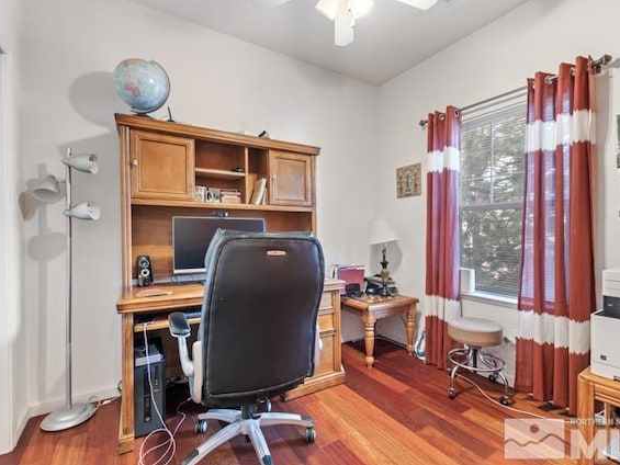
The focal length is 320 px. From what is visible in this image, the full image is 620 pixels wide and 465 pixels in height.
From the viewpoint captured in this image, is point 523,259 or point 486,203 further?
point 486,203

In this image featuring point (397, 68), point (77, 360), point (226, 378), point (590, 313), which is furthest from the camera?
point (397, 68)

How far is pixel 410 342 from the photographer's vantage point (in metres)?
2.91

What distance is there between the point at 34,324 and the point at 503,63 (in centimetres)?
368

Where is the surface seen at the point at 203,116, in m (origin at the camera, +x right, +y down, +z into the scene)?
(-0.84, -0.92, 2.59)

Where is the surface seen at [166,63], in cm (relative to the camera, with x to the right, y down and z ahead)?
(-107, -127, 245)

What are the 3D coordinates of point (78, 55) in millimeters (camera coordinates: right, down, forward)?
(-1529, -1174, 2189)

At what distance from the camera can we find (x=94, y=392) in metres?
2.22

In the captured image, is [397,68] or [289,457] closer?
[289,457]

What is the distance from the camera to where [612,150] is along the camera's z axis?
179cm

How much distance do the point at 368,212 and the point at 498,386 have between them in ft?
6.46

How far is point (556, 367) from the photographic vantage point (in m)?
1.92

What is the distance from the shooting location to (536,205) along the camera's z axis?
2.03 m

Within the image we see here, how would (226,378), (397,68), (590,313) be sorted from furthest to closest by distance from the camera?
(397,68) → (590,313) → (226,378)

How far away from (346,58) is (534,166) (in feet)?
6.29

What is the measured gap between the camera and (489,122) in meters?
2.50

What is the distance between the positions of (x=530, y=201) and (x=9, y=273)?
3.14 m

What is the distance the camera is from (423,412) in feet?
6.50

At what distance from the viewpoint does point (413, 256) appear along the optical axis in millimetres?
3085

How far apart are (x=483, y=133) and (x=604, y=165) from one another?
2.94 ft

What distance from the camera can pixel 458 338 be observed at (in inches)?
88.3

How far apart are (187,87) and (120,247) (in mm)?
1307

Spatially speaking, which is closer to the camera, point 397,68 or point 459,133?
point 459,133
